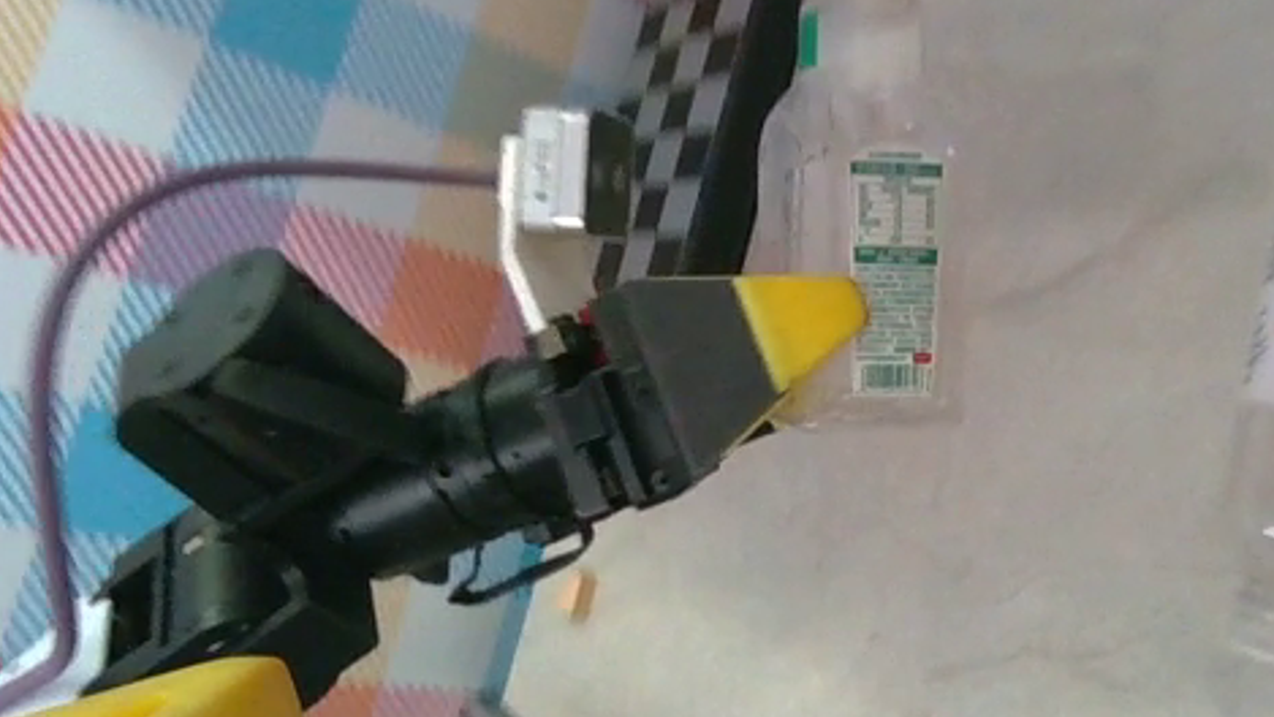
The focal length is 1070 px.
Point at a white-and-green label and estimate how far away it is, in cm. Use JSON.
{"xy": [897, 183], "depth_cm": 31.7}
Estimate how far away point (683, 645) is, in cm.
68.8
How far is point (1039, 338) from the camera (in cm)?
53.7
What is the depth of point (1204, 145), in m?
0.49
